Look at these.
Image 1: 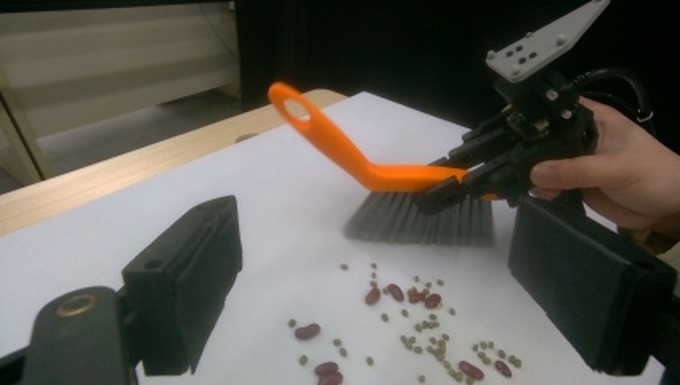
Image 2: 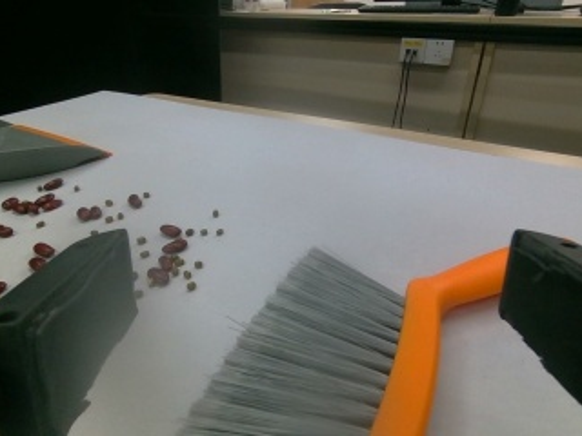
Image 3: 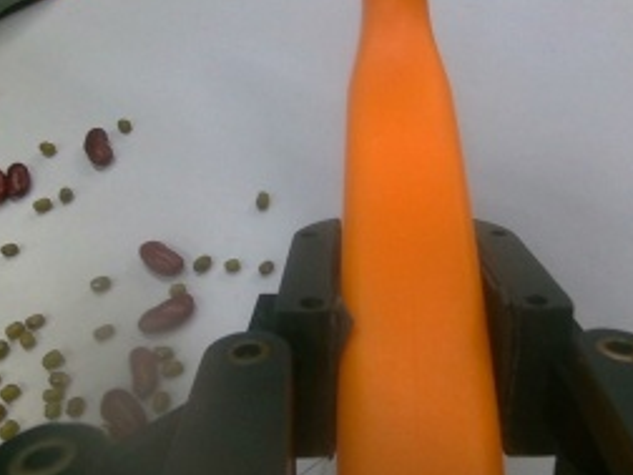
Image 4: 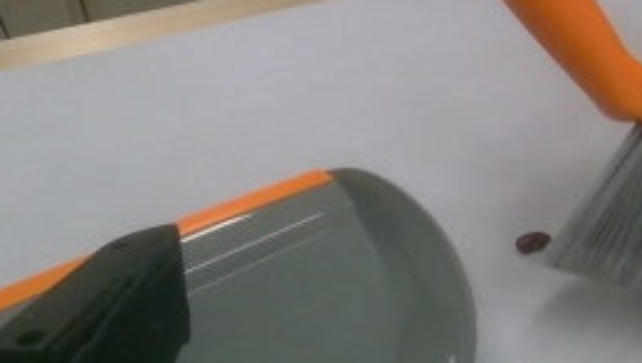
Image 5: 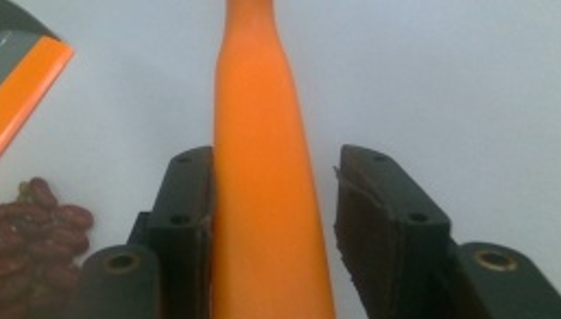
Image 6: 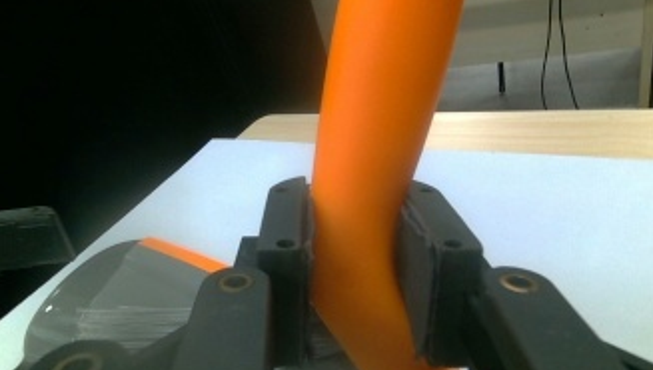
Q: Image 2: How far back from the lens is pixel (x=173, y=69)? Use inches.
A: 55
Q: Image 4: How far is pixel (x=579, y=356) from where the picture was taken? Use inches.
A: 7
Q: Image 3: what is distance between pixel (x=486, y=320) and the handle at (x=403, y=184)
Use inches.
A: 1
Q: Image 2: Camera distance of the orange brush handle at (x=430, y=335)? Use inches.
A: 7
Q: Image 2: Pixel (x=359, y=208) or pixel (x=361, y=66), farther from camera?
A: pixel (x=361, y=66)
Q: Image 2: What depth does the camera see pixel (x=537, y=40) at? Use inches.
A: 42
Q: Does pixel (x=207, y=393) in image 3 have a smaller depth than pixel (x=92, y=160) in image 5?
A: yes
